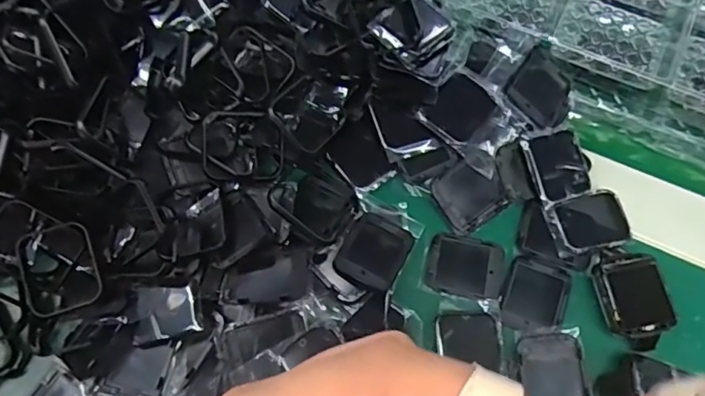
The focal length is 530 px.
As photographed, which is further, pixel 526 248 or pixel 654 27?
pixel 654 27

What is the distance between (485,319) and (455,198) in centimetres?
6.6

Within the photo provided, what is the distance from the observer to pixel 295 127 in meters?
0.302

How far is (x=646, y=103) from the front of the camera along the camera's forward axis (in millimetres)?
328

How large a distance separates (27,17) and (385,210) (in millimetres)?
204

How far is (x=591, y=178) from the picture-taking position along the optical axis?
305 mm

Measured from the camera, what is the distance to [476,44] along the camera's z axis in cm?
31.2

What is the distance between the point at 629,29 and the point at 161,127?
0.282 m

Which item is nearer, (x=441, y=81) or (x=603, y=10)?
(x=441, y=81)

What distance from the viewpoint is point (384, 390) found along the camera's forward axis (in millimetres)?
111

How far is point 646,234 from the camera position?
0.295 m

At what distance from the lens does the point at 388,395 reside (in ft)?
0.364

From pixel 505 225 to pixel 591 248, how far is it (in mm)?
46

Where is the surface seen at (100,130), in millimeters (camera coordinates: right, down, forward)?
(-125, -34, 265)

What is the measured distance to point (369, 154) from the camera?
12.16 inches

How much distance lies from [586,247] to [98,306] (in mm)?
255

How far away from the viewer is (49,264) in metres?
0.278

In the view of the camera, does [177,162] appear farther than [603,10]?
No

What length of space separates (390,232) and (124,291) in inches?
5.50

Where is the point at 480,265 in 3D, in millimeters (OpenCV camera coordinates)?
(69, 37, 289)

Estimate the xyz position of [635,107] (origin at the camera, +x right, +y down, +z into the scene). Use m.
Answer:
(0.173, -0.055, 0.328)
